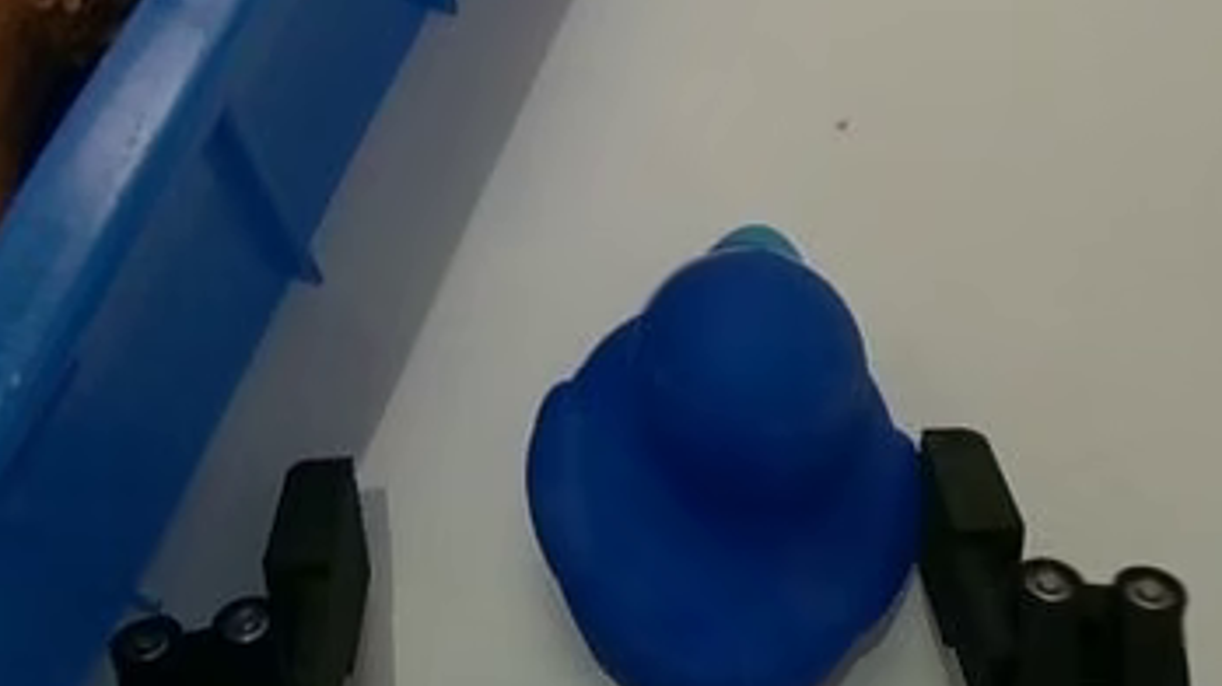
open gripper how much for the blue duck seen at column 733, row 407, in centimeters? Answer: 4.6 cm
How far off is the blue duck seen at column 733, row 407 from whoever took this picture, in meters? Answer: 0.149 m
